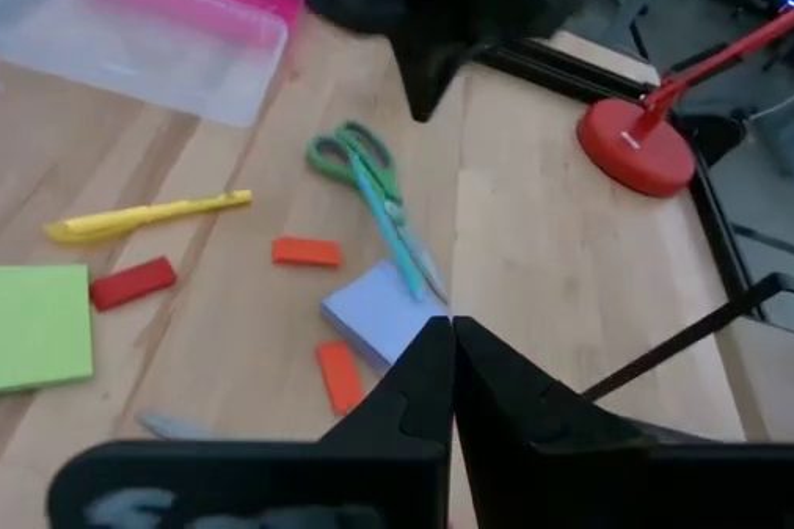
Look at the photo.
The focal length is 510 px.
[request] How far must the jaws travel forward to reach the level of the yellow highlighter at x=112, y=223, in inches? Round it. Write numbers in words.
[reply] nine inches
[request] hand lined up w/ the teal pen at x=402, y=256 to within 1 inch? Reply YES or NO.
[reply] NO
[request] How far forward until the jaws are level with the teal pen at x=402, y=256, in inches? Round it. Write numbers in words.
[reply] eleven inches
